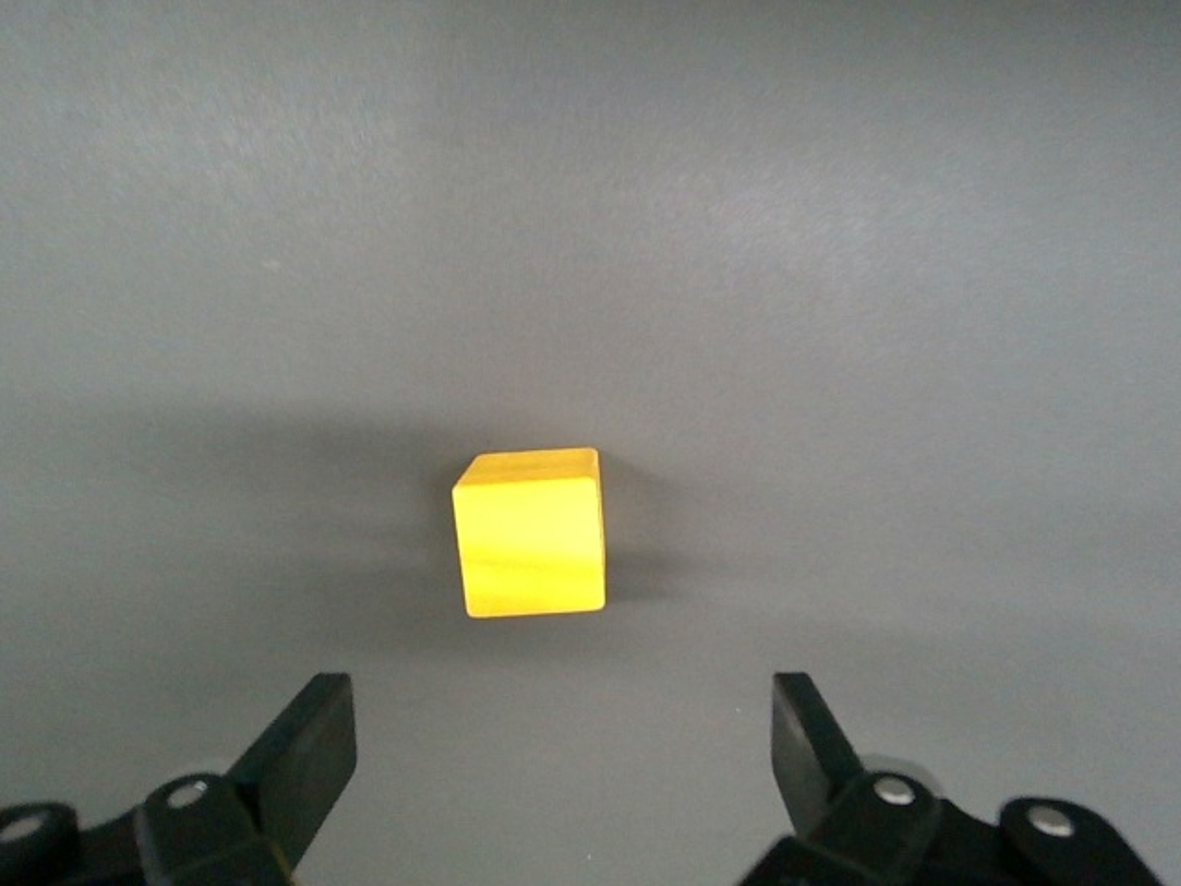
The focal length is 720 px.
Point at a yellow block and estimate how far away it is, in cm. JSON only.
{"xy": [526, 506], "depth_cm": 25.0}
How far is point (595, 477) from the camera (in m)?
0.26
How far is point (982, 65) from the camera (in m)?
0.27
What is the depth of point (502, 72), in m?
0.27
